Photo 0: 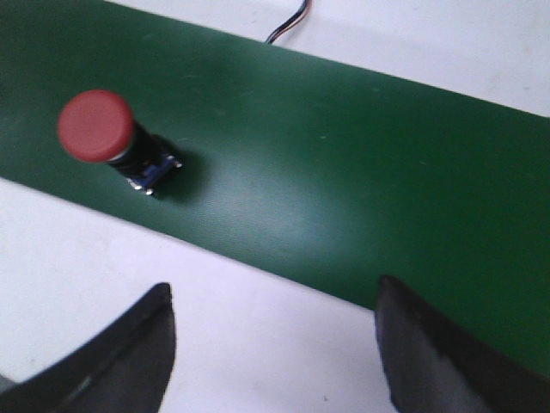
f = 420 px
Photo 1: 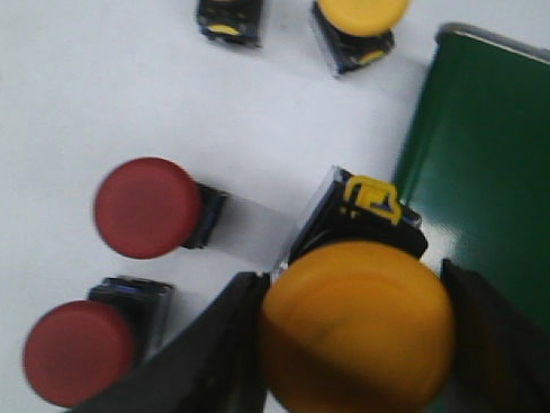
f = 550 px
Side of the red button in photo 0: left.
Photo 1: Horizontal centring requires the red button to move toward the right.
